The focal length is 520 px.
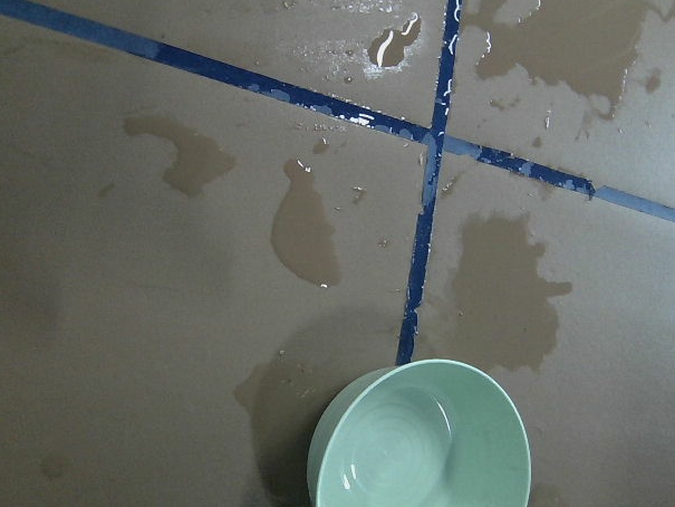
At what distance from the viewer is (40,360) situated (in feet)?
0.740

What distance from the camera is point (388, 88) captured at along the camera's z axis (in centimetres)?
29.6

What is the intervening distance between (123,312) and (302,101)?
0.458 feet

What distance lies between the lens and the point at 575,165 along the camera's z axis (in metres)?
0.347

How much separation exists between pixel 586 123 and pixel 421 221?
0.147 meters

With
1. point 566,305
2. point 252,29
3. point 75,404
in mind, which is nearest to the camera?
point 75,404

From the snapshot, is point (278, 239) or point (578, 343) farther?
point (578, 343)

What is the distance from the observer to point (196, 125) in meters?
0.255

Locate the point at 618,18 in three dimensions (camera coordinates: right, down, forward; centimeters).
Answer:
(19.9, -16.6, 36.8)

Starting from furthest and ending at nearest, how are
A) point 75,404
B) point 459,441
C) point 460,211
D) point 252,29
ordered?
point 460,211 → point 459,441 → point 252,29 → point 75,404

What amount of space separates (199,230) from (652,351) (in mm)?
321

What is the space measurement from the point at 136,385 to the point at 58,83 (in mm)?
142

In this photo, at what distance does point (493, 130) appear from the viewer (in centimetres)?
32.3

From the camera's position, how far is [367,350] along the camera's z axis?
285mm

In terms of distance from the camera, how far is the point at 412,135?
300 millimetres

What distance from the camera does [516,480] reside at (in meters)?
0.274

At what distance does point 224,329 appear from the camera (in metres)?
0.256

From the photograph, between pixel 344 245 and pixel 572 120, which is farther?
pixel 572 120

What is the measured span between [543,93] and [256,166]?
0.200 m

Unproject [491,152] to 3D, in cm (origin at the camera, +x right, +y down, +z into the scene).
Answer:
(9.5, -6.2, 32.1)

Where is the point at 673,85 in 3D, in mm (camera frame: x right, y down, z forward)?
(250, -125, 387)

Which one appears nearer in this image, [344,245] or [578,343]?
[344,245]

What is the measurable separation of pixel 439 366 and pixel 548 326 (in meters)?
0.115
